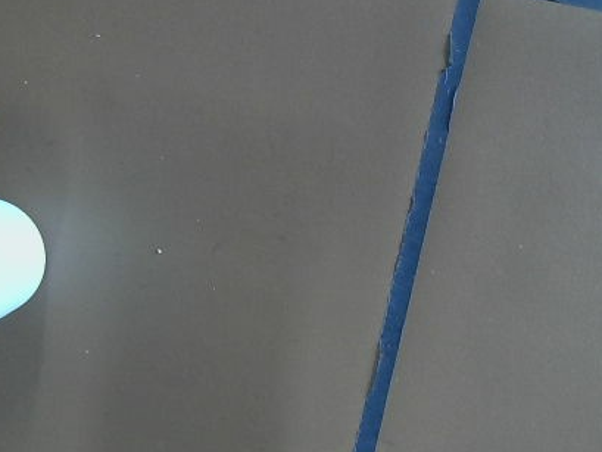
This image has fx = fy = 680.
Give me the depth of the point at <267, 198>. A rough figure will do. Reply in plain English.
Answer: Looks like 33 cm.
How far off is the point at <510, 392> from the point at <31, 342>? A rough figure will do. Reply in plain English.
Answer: Roughly 24 cm in a straight line.
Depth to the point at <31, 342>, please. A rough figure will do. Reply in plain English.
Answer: It's about 35 cm away.
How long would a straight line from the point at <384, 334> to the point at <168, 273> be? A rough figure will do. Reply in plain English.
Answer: Straight line: 11 cm.
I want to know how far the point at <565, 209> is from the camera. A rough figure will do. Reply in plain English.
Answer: I'd estimate 31 cm.
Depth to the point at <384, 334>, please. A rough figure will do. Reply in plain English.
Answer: 33 cm.
